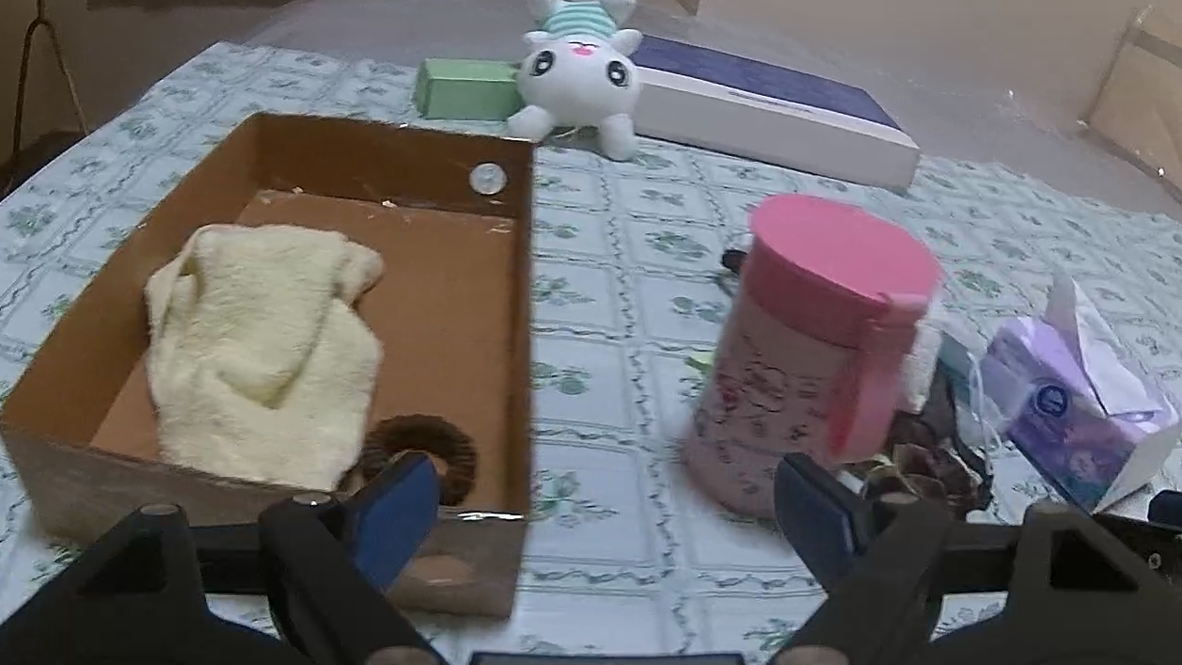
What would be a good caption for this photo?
A robot gripper hovers over a patterned tablecloth with an open cardboard box, a pink cup and a plush toy.
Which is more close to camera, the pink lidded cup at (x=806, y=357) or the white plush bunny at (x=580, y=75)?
The pink lidded cup
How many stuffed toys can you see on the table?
There is one stuffed toy.
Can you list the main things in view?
Open cardboard box, cream cloth, brown ring, pink lidded cup, plush toy, green box, long white-and-blue box, purple tissue pack, gripper fingers
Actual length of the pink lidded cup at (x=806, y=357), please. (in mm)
163 mm
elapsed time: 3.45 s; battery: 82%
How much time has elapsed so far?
The elapsed time is 3.45 s.
